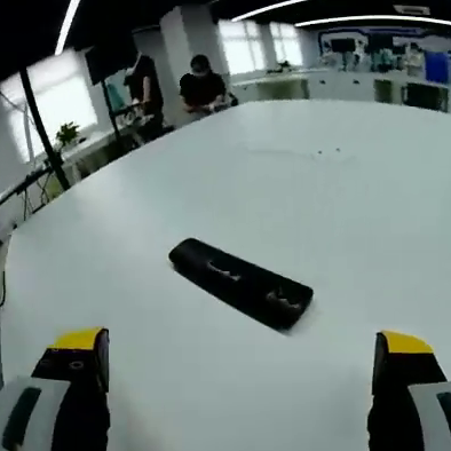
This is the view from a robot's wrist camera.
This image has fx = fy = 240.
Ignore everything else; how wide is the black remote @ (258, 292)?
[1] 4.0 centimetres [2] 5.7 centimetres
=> [1]
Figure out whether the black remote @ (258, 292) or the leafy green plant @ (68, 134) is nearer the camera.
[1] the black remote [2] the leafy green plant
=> [1]
